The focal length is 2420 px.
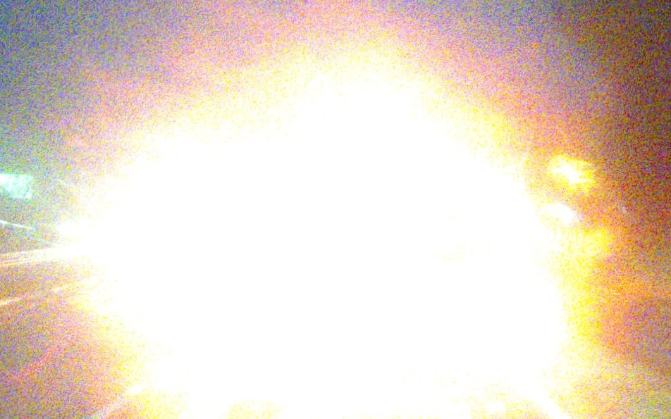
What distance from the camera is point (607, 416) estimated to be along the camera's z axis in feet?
57.7

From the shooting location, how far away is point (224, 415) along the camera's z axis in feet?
47.3

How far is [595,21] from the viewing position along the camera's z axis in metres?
70.0

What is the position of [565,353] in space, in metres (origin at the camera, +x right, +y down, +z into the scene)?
(1.37, 0.85, 14.30)

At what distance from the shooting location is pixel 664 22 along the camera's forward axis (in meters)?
68.1

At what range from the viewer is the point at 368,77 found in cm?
1445

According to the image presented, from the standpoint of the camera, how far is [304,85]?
14.4 metres

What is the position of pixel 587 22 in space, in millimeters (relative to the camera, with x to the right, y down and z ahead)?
(7344, -5412, 70269)

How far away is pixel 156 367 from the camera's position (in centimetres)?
1446

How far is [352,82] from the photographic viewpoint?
47.8ft

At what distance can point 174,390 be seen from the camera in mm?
14406
